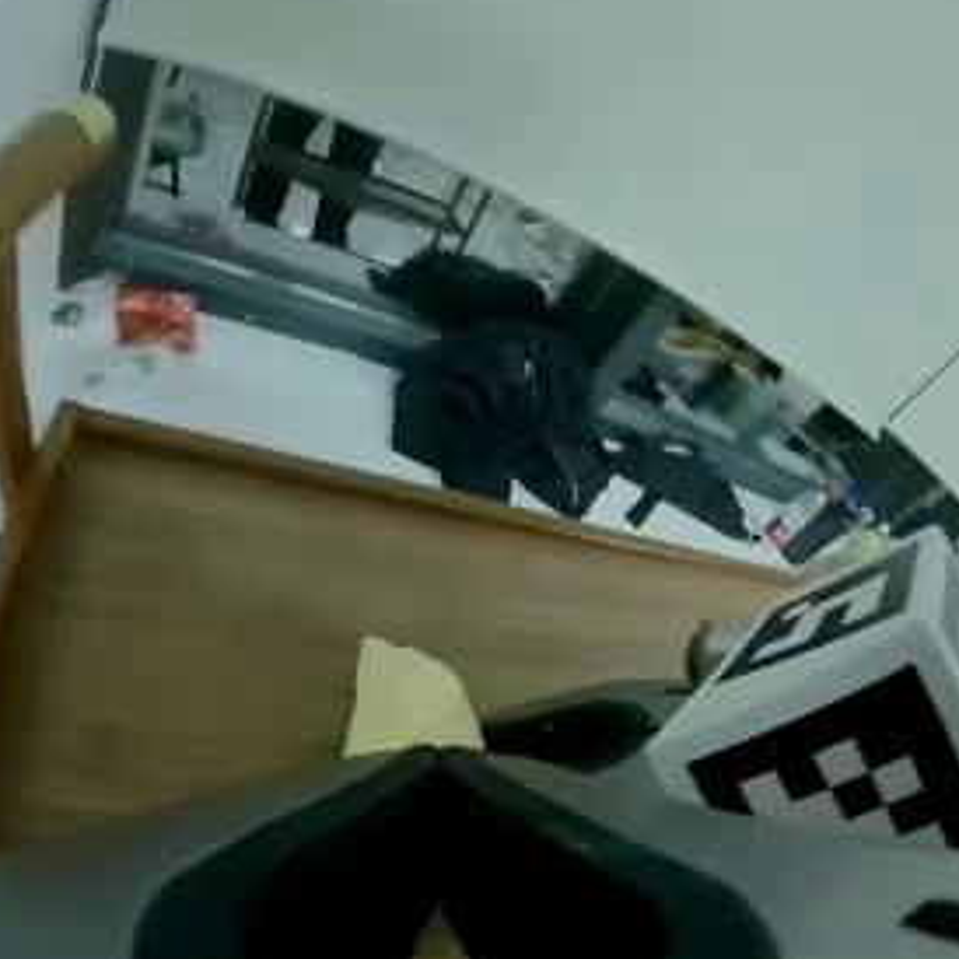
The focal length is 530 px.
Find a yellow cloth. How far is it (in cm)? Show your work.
Position in the image: (407, 705)
Edge pixels: (358, 696), (467, 696)
Apparent span = 467 - 358 = 109 px
True span ≈ 4.5 cm
Depth = focal length × true span / apparent span = 530 × 4.5 / 109 = 21.9 cm
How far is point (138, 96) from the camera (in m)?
0.625
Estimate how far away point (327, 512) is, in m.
0.271
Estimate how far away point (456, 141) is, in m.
0.573
